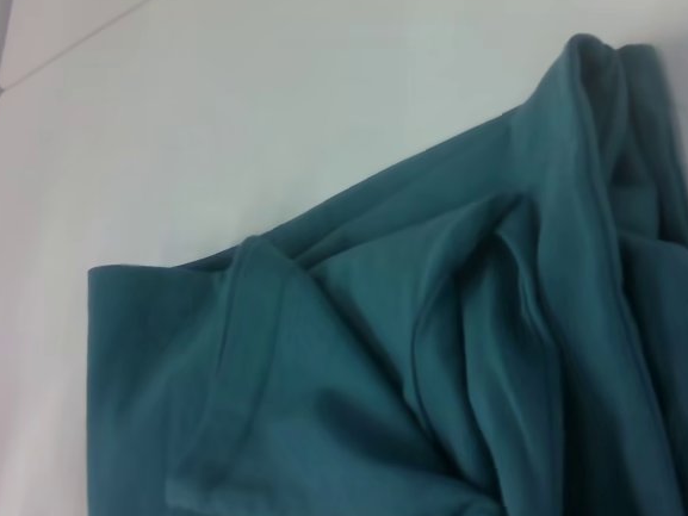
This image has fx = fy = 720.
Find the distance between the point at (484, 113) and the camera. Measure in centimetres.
28.3 cm.
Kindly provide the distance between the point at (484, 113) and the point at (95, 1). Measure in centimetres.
44.6 cm.
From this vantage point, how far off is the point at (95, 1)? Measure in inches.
24.0 in.
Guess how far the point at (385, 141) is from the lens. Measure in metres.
0.320 m.
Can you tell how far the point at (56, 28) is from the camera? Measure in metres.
0.663 m.
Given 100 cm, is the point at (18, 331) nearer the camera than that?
Yes.
